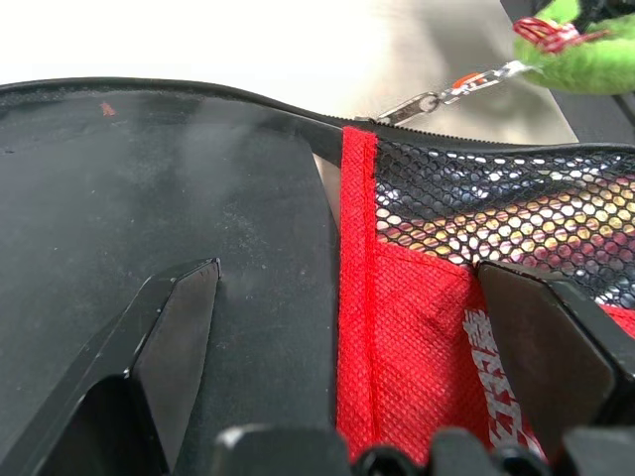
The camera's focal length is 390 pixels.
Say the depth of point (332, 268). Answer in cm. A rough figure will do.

11

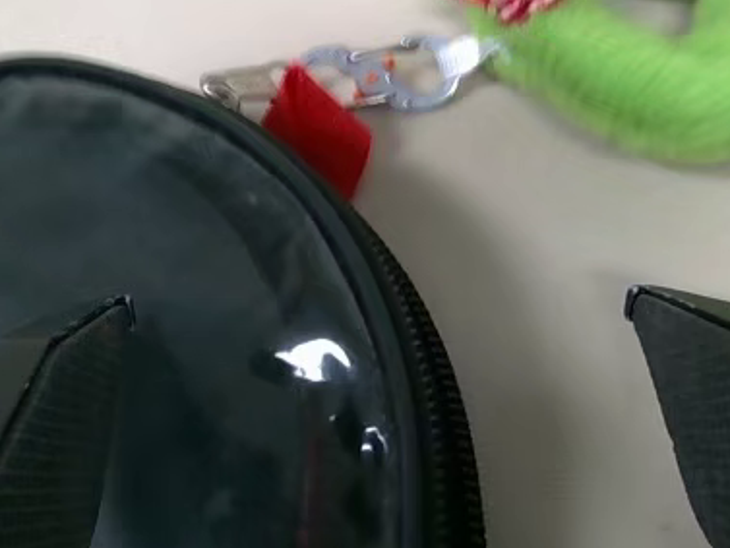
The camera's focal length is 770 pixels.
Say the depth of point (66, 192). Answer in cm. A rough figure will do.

12

